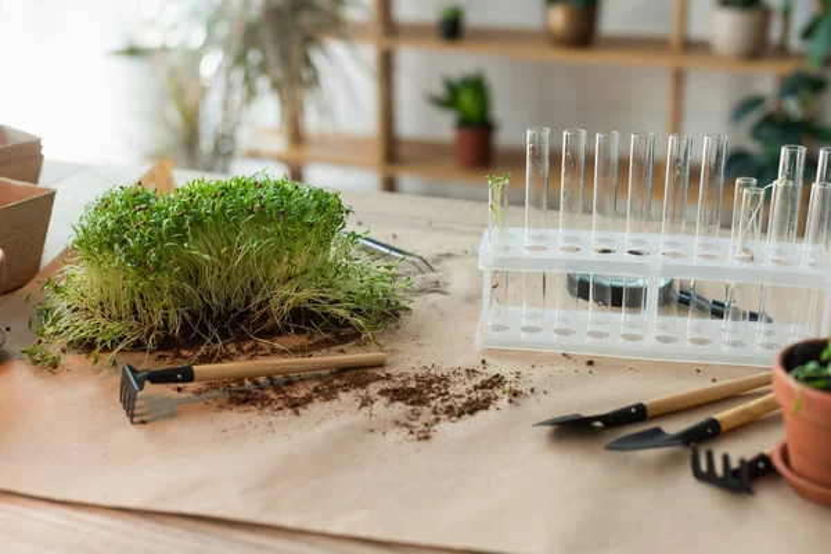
(1) Please work out how wide the test tube at x=637, y=230 is.
Solution: Somewhere near 0.6 in.
(2) For real, which is bigger: the microgreen sprout or the test tube at x=637, y=230?
Solution: I think the microgreen sprout.
(3) What's the overall length of the gardening tool at x=236, y=373?
Solution: It comes to about 7.1 in.
(4) Need depth of the test tube at x=637, y=230 from the camera.
Solution: 43.7 in, roughly.
(5) i wonder if the glass test tube at x=604, y=227 is wider than 1 in
(Y/N)
Solution: N
(6) how long is the glass test tube at x=604, y=227 actually, not in the image
Solution: Roughly 5.9 in.
